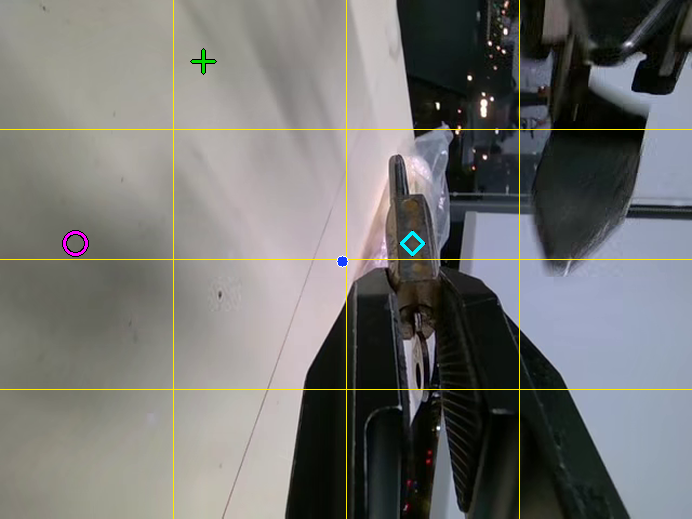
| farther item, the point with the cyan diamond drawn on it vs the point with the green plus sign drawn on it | the point with the green plus sign drawn on it |
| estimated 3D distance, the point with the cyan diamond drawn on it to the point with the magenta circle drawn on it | 102 mm |
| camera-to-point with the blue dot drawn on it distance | 389 mm |
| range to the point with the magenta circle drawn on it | 129 mm |
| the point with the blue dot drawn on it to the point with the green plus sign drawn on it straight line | 229 mm |
